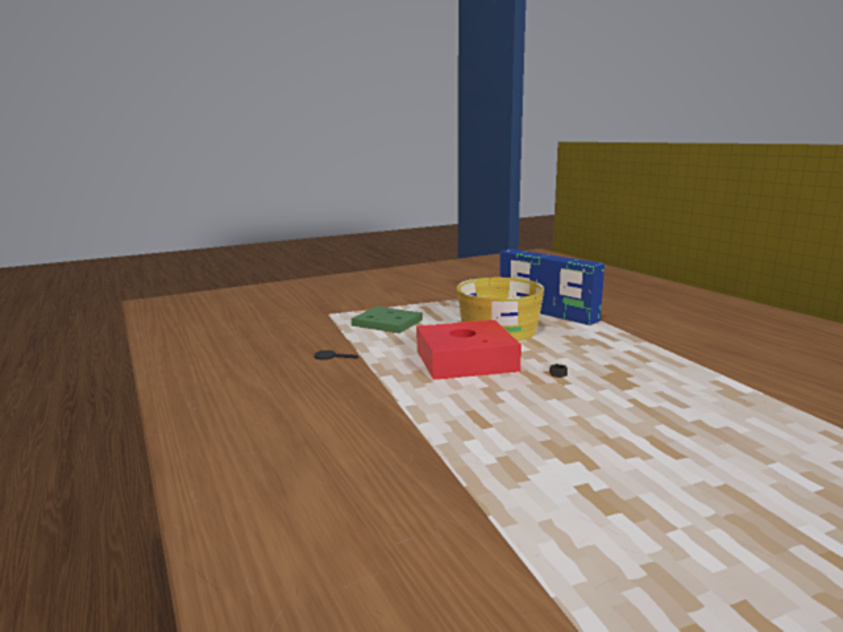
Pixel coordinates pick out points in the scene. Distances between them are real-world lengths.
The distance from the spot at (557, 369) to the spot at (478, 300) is 13.4cm.
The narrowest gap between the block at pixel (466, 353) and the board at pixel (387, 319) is 6.5cm.
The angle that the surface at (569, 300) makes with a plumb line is 0 deg.
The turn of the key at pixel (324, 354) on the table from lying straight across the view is 13 deg.
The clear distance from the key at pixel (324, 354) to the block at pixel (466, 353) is 6.6cm.
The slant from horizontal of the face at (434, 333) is 0 deg.
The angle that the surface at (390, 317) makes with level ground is 1 deg.
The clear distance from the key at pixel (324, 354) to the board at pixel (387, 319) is 8.7cm.
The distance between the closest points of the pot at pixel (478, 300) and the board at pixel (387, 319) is 5.7cm.
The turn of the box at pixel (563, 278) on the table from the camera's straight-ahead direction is 43 deg.
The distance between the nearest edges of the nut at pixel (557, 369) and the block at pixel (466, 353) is 2.8cm.
